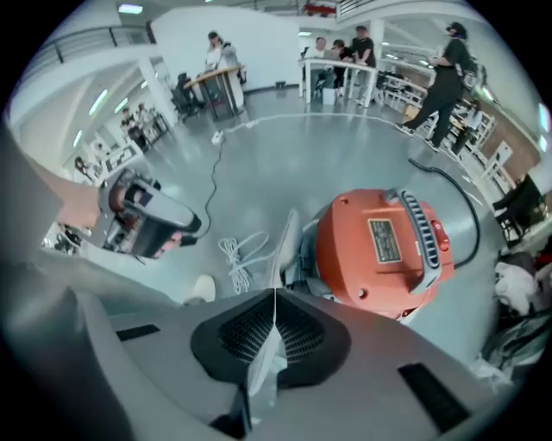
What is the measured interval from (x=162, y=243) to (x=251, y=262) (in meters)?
0.456

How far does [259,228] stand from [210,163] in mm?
912

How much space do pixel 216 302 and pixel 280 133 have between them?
152.4 centimetres

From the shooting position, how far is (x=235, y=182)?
2.885 ft

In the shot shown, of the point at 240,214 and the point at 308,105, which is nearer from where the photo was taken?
the point at 240,214

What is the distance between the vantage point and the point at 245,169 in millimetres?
944

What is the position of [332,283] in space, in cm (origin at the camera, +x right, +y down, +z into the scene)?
(6.9, 7.3, 14.3)

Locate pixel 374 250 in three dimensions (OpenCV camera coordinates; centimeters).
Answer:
(11.2, 2.9, 12.5)

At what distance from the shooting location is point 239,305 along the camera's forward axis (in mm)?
74

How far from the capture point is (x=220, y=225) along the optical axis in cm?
71.2

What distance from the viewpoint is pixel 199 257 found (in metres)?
0.631

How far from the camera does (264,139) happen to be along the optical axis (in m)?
1.165

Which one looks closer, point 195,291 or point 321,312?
point 321,312

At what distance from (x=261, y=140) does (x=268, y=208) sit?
2.842ft

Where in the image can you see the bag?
(287,245)

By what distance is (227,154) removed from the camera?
3.666ft

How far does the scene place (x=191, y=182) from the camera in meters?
1.002

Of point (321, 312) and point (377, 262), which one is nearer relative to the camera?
point (321, 312)
